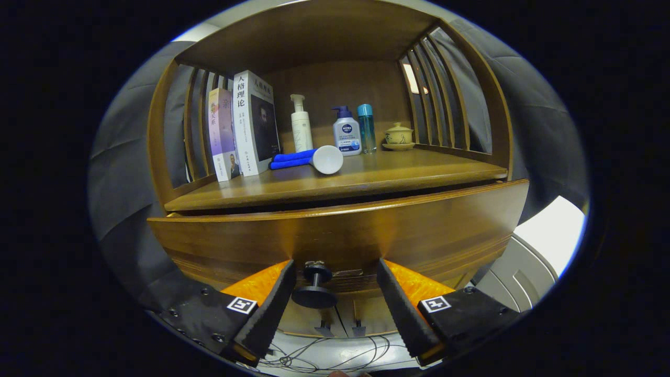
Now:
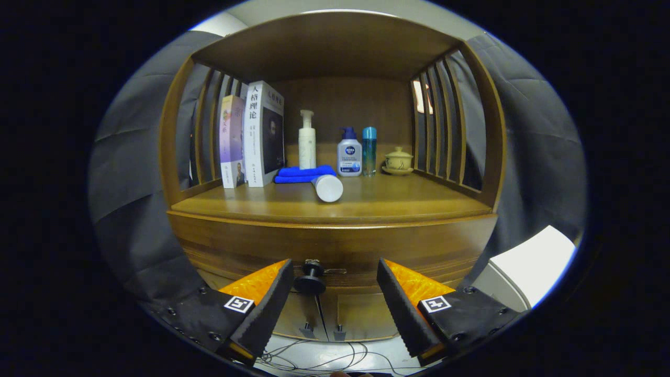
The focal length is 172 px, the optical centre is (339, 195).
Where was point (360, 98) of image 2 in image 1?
[350, 80]
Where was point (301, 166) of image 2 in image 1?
[298, 150]
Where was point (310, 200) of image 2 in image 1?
[309, 176]
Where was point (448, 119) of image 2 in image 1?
[444, 90]
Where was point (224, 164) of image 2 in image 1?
[216, 157]
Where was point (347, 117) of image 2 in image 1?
[339, 100]
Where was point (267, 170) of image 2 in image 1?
[261, 158]
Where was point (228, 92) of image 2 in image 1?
[214, 87]
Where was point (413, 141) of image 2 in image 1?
[411, 117]
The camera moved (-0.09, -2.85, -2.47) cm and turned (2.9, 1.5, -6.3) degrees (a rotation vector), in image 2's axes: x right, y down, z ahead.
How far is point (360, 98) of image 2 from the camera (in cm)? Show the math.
Same point in image 1: (350, 80)
Lens distortion: too large to triangulate
Depth by eye ≈ 45.7 cm
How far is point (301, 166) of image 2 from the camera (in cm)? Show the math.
Same point in image 1: (298, 150)
Lens distortion: too large to triangulate
Depth by eye ≈ 41.0 cm
